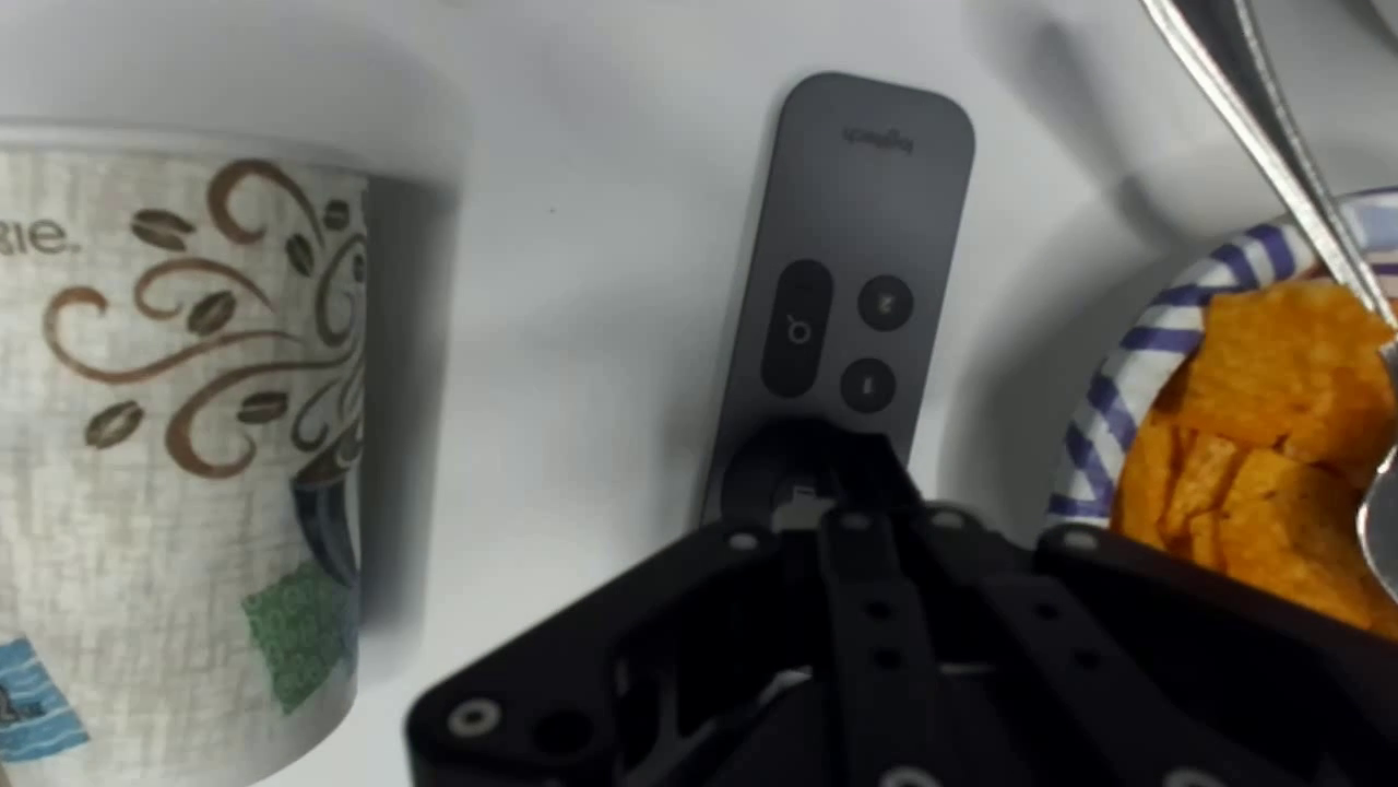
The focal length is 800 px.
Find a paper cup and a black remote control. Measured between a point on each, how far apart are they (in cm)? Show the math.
Paper cup: pixel (187, 437), depth: about 12.6 cm
Black remote control: pixel (863, 207), depth: about 18.5 cm
Offset across the image: about 12.9 cm
Depth offset = 18.5 - 12.6 = 5.9 cm
Distance = sqrt(offset across the image^2 + depth offset^2) = sqrt(12.9^2 + 5.9^2) = 14.2 cm
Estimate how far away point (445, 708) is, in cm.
8.7
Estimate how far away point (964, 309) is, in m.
0.20
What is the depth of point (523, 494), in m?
0.20
